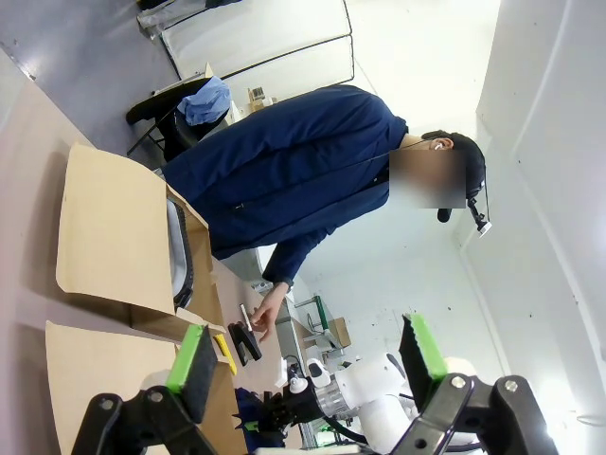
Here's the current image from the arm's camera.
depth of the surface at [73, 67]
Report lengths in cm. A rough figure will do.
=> 139 cm
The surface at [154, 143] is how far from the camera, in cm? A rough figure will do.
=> 221 cm
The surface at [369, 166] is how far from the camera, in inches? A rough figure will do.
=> 35 in
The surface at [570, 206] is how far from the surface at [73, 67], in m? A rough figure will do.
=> 3.07 m
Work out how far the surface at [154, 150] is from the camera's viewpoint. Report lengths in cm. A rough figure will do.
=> 219 cm
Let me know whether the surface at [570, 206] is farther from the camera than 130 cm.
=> yes
